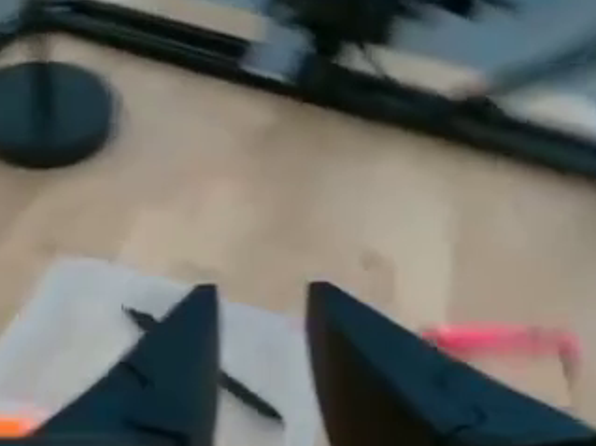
Between the surface at [385, 377] and the surface at [370, 420], what's the distance? Answer: 0.4 inches
Between the surface at [426, 387] and the surface at [595, 389], what's the distance? Answer: 20.7 inches
Between the surface at [552, 187] and the surface at [172, 290], what's the distance? Answer: 17.8 inches
Range to the surface at [595, 389]? Answer: 21.0 inches
Which object lies further away from the lens, the surface at [591, 422] or the surface at [552, 187]? Answer: the surface at [552, 187]
How much distance separates the camera from the surface at [172, 290]? Answer: 19.6 inches
For this image, is the surface at [426, 387] less than 1 inch away from the camera? Answer yes or no. Answer: no
What is the depth value of the surface at [385, 377]? Answer: 2.9 inches
